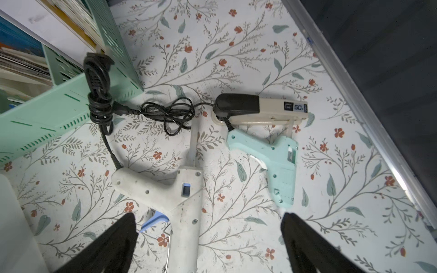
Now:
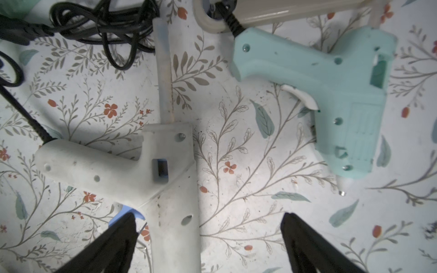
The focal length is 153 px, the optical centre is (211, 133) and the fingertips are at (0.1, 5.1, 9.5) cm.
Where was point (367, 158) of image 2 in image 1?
[289, 197]
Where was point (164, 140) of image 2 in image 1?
[191, 174]
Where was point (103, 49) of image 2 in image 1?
[163, 124]
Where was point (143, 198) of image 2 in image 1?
[173, 205]
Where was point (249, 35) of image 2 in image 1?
[235, 132]
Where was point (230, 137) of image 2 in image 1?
[222, 179]
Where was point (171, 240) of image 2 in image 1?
[185, 232]
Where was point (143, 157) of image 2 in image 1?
[177, 181]
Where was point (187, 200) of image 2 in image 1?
[197, 209]
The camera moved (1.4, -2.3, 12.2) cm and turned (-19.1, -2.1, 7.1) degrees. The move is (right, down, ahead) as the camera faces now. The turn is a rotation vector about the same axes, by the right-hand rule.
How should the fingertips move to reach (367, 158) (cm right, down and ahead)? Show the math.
In image 1: (289, 197)
Lens distortion: small
With the camera's turn undone = (289, 197) rotated by (19.1, 2.1, -7.1) degrees = (295, 134)
Disparity in x = 295 - 367 = -72 px
Pixels from centre = 295 - 211 = 84 px
Depth = (focal length * move right - pixels from centre * move ahead) / disparity = (153 * 1.4 - 84 * 12.2) / (-72) = (214.2 - 1024.8) / (-72) = -810.6 / (-72) = 11.3 cm
Right of the camera = (x - centre x) * depth / focal length = (367 - 211) * 11.3 / 153 = 11.5 cm
Down from the camera = (y - centre y) * depth / focal length = (158 - 133) * 11.3 / 153 = 1.8 cm
From the fingertips = (right, down, depth) - fingertips = (11.5, 1.8, 11.3) - (0.1, 5.1, 9.5) = (11.4, -3.3, 1.8) cm
Between the fingers? no
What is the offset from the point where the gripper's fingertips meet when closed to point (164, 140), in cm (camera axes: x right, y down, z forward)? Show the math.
In image 1: (191, 174)
Lens distortion: small
With the camera's turn undone = (191, 174) rotated by (19.1, 2.1, -7.1) degrees = (199, 124)
Disparity in x = 199 - 164 = 35 px
Pixels from centre = 199 - 211 = -12 px
Depth = (focal length * move right - pixels from centre * move ahead) / disparity = (153 * 1.4 - (-12) * 12.2) / 35 = (214.2 - (-146.4)) / 35 = 360.6 / 35 = 10.3 cm
Right of the camera = (x - centre x) * depth / focal length = (164 - 211) * 10.3 / 153 = -3.2 cm
Down from the camera = (y - centre y) * depth / focal length = (140 - 133) * 10.3 / 153 = 0.5 cm
From the fingertips = (right, down, depth) - fingertips = (-3.2, 0.5, 10.3) - (0.1, 5.1, 9.5) = (-3.3, -4.6, 0.8) cm
Between the fingers? no
